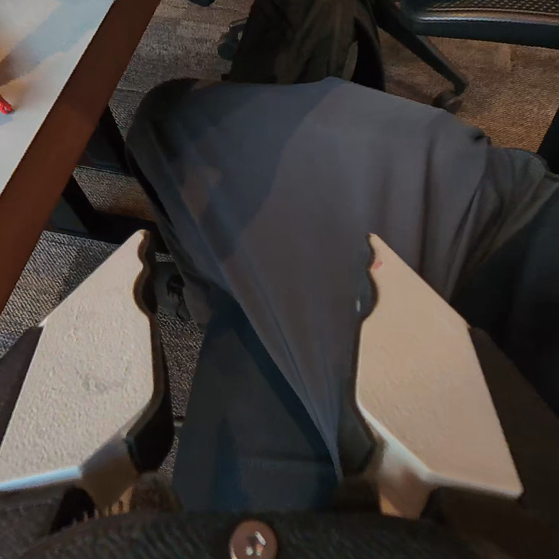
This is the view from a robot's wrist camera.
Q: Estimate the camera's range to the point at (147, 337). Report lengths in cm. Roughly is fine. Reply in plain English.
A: In this image, the depth of the point at (147, 337) is roughly 9 centimetres.
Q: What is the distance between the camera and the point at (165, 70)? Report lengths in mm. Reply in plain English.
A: The point at (165, 70) sits 1118 millimetres from the camera.
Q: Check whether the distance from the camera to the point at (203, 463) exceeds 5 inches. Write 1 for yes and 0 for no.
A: 1
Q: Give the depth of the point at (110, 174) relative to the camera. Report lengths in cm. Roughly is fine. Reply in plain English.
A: The camera sees the point at (110, 174) at a depth of 96 centimetres.
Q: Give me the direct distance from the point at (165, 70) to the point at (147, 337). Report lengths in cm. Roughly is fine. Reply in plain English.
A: The point at (165, 70) and the point at (147, 337) sit about 124 centimetres from each other.
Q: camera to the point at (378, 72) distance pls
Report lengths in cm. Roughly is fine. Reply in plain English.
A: Relative to the camera, the point at (378, 72) sits at a depth of 70 centimetres.
